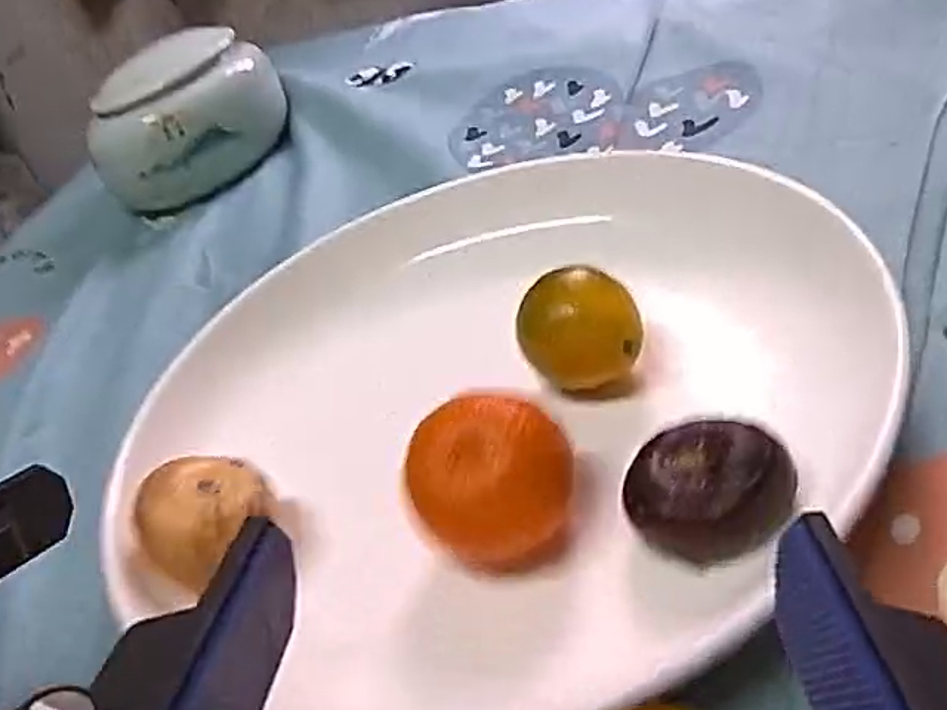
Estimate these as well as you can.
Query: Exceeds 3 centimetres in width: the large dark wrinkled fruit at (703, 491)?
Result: yes
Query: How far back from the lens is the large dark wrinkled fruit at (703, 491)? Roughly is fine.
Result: Close to 22 centimetres.
